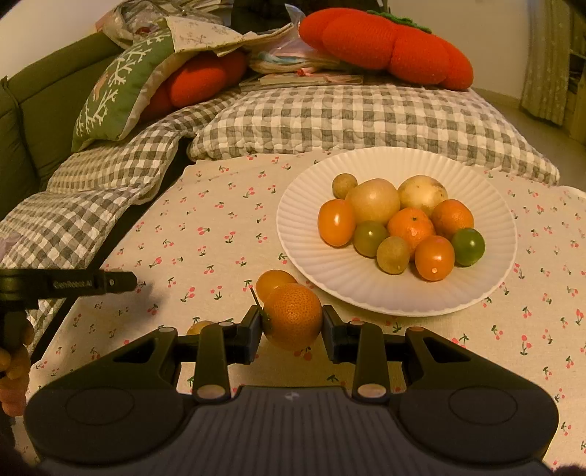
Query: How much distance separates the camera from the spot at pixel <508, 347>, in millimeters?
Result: About 149 millimeters from the camera.
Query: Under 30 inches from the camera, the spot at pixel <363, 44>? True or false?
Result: True.
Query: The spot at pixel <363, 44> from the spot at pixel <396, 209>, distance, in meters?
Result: 0.325 meters
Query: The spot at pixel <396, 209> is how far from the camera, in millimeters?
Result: 215 millimeters, roughly.
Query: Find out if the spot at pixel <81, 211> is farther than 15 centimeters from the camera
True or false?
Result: True.
